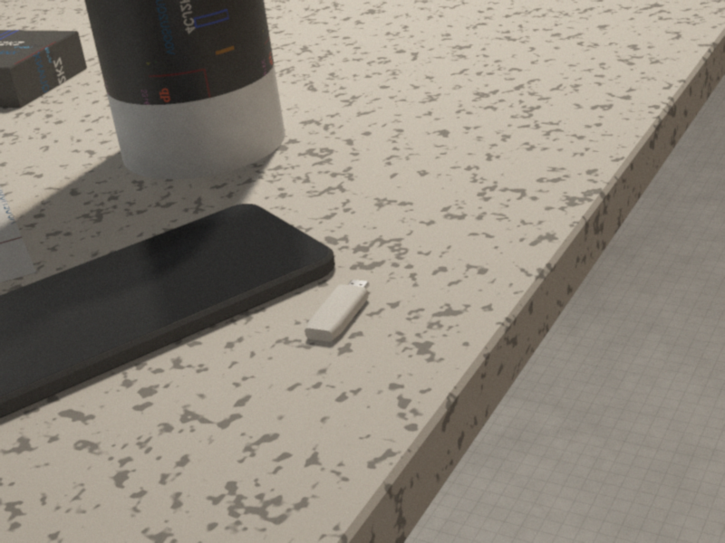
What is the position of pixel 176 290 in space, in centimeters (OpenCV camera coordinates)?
(-7.4, 0.7, 45.0)

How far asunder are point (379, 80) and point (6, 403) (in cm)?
33.9

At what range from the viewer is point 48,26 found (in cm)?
85.5

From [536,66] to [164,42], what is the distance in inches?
8.99

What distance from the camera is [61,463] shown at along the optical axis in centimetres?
37.2

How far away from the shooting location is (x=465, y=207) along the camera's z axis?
50.3 cm

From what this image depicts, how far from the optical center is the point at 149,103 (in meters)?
0.551

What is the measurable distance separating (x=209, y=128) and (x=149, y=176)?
0.143 feet

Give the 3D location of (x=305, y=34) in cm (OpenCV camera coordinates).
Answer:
(-3.8, -16.0, 76.0)

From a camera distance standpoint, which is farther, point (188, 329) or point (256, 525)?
point (188, 329)

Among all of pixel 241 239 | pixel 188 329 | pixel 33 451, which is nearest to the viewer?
pixel 33 451

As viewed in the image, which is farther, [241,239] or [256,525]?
[241,239]

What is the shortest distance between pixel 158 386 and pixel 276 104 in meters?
0.224

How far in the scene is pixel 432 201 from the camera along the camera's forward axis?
51.3cm

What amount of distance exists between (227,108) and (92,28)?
0.077 metres

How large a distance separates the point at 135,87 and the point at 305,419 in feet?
0.786

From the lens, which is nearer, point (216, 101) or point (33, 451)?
point (33, 451)

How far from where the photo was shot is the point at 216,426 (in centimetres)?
38.0

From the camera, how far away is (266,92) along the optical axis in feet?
1.883

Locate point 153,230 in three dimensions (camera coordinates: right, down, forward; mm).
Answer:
(-96, -19, 520)

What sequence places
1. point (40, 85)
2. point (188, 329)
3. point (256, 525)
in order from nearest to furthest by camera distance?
point (256, 525)
point (188, 329)
point (40, 85)

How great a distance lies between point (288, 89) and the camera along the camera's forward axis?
26.31 inches

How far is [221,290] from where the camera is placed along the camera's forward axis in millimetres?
445
